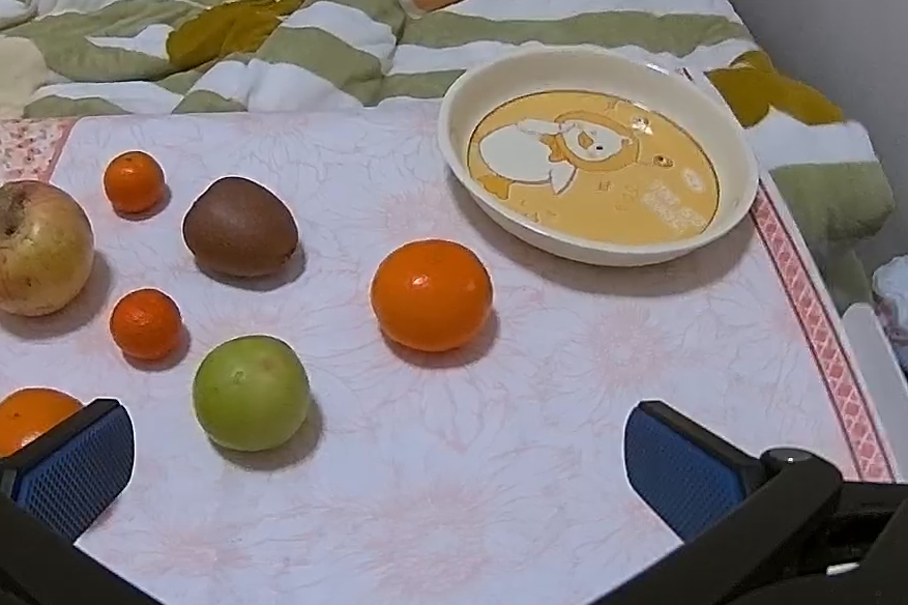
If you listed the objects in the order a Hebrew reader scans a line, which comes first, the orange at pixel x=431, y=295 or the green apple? the orange
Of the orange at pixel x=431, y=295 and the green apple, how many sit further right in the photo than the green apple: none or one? one
